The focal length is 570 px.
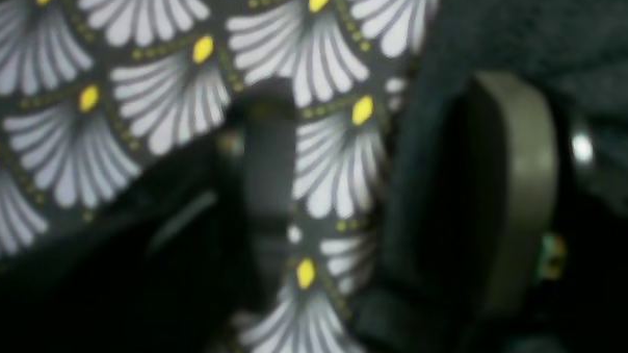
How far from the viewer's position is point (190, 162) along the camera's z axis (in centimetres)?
9.3

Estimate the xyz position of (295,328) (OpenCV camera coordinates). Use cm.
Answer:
(-0.4, 3.4, 13.2)

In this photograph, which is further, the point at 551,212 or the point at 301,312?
the point at 301,312

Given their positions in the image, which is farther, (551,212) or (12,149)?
(12,149)

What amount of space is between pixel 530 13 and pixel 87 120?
10.0 cm

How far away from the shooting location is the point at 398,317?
12.6cm

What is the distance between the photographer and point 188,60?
0.426ft

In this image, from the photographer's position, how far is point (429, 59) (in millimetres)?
114

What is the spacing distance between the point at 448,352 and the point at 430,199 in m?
0.036

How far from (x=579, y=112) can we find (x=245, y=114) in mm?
53

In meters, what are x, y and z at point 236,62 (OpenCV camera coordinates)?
(-0.017, -0.025, 0.128)

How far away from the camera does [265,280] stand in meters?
0.104

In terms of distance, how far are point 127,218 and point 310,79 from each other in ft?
0.192

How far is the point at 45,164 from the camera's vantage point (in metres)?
0.137

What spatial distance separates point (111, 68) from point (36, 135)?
2.3 cm

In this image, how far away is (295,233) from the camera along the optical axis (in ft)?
0.428

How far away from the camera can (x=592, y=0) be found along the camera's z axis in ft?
0.343

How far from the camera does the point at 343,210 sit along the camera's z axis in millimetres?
128

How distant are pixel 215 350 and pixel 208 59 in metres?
0.066

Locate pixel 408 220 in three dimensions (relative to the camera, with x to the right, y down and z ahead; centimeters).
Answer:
(2.0, 0.9, 11.7)

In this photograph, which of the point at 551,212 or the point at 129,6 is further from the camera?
the point at 129,6
